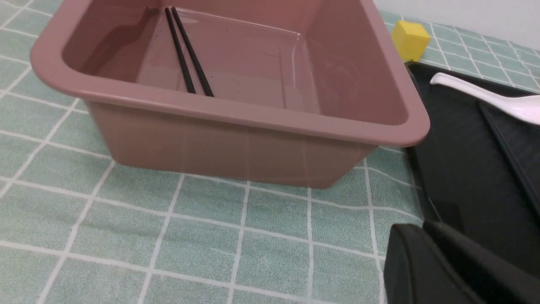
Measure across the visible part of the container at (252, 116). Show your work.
Real size ≈ 20.8 cm
Edge pixels: (65, 94), (417, 94)
Size in the image = 417 - 65 = 352 px
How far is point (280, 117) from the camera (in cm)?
20.3
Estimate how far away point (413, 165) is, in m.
0.330
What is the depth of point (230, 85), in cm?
35.7
